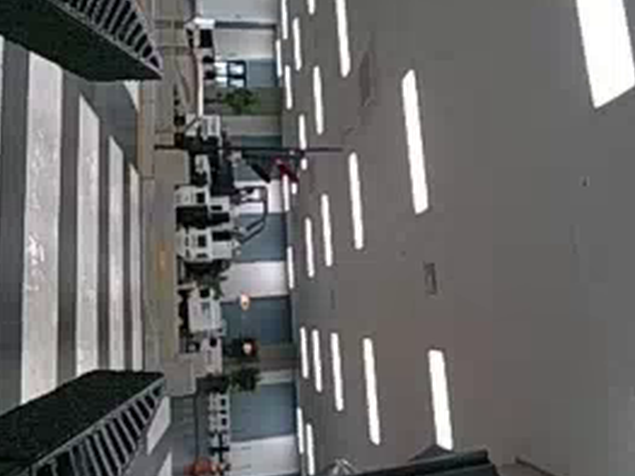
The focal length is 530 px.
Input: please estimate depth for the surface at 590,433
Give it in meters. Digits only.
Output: 2.368
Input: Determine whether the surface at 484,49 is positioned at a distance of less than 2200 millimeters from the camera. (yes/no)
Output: No
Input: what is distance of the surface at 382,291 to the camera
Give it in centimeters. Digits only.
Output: 590.5
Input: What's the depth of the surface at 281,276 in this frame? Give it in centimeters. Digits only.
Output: 1419.3
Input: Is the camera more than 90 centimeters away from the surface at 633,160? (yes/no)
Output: Yes
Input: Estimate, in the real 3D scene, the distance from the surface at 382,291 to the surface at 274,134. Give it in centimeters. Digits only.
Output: 837.0
